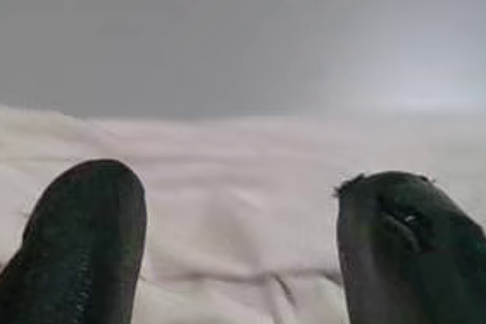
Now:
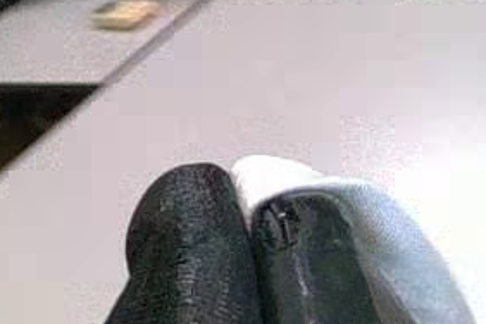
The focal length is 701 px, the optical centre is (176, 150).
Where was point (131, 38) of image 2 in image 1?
out of view
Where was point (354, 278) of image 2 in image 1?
on the gripper
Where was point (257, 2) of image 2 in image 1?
out of view
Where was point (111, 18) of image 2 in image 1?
out of view
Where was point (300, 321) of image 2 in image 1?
on the gripper
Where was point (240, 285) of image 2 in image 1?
on the gripper
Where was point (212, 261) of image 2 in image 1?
on the gripper
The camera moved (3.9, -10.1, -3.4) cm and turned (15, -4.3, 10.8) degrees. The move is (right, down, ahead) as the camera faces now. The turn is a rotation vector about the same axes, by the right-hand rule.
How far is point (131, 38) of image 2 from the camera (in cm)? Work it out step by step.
Same point in image 1: out of view, so can't triangulate
Depth by eye ≈ 89.9 cm
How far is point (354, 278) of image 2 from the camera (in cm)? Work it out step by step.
Same point in image 1: it moves with the camera, so can't triangulate
Depth by eye ≈ 7.0 cm
